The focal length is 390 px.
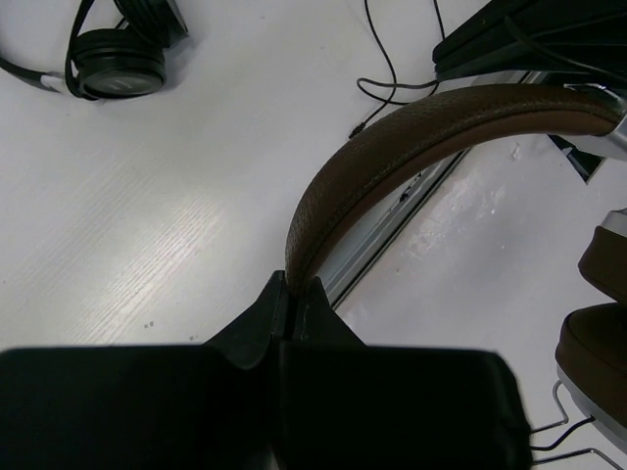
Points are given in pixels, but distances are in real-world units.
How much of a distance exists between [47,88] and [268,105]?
18.9 centimetres

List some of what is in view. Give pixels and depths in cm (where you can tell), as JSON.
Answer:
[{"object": "band", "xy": [411, 137]}, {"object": "ear cup", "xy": [598, 334], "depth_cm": 17.1}]

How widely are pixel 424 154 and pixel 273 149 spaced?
27.6 centimetres

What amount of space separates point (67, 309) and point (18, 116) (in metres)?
0.173

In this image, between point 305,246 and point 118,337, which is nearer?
point 305,246

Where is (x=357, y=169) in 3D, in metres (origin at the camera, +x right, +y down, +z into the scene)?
(0.013, -0.020, 0.112)

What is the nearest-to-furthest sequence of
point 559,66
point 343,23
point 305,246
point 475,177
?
1. point 305,246
2. point 559,66
3. point 343,23
4. point 475,177

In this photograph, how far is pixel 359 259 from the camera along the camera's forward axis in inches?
15.35

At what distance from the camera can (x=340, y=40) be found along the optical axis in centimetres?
37.4

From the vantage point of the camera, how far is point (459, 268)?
40.1cm

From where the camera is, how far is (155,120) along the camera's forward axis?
0.347 metres

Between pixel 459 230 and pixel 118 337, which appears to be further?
pixel 459 230

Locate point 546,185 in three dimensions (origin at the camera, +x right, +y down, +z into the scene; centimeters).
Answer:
(25.3, -5.8, 41.6)

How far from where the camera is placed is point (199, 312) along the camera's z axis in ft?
1.188

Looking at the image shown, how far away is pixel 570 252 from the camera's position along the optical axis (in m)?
0.426

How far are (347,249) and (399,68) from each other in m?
0.190

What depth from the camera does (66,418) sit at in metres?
0.031

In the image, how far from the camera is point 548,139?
0.412m
